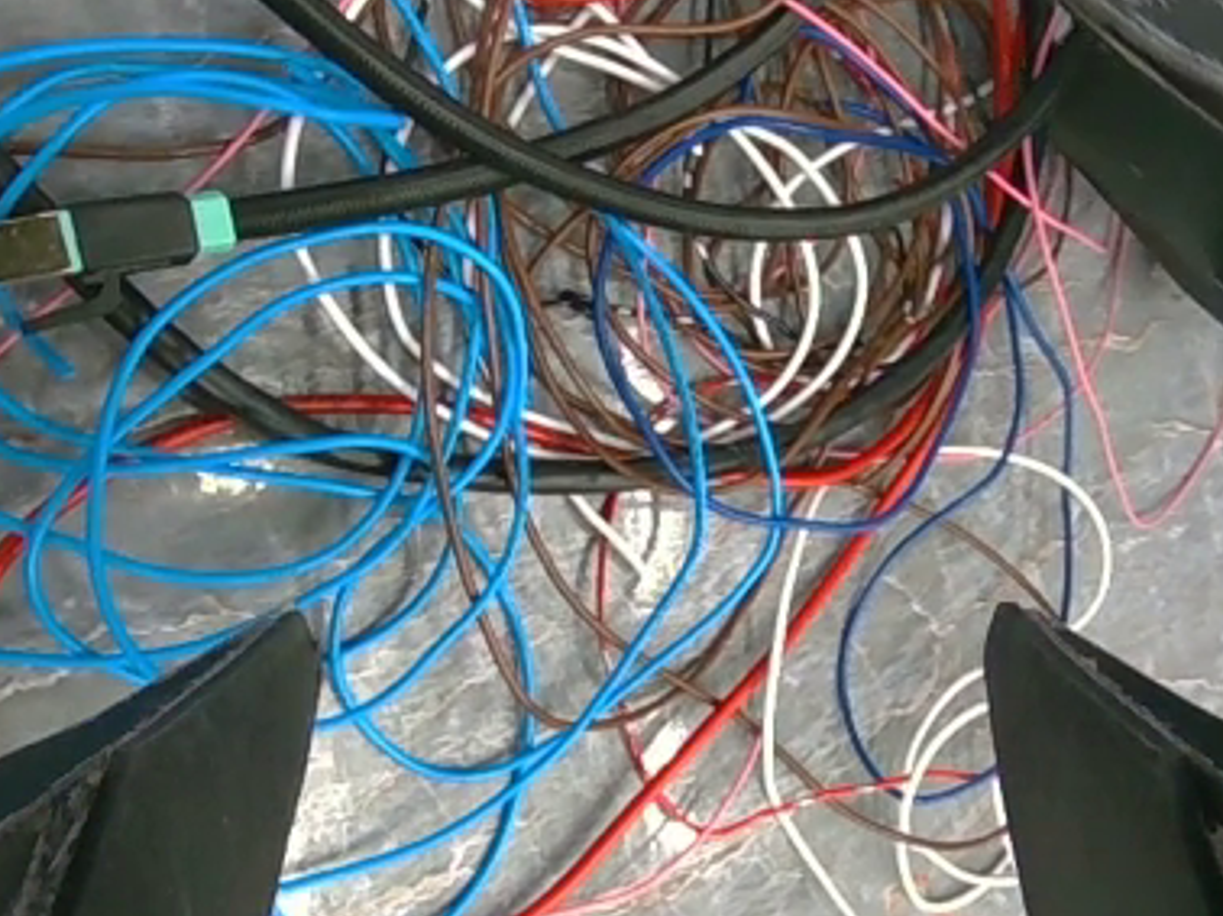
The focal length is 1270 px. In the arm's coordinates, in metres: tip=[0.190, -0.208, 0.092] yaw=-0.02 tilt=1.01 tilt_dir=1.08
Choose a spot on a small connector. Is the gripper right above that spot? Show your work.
Small connector: at (101, 241)
Spot straight below the gripper: (375, 590)
Offset right in the picture ≈ -0.048 m
Offset up in the picture ≈ 0.051 m
Picture right, in the arm's axes = (cos(yaw), sin(yaw)) = (cos(-0.02), sin(-0.02)) = (1.000, -0.020)
Picture up, in the arm's axes = (-sin(yaw), cos(yaw)) = (0.020, 1.000)
Move = offset right × picture right + offset up × picture up = -0.048 × (1.000, -0.020) + 0.051 × (0.020, 1.000) = (-0.047, 0.052) m
Goal = tip + move = (0.190, -0.208) + (-0.047, 0.052) = (0.143, -0.156) m
Length of the move = √((-0.047)² + 0.052²) = 0.070 m
Lined up (within 0.02 m)? 0.070 ≥ 0.02, so no
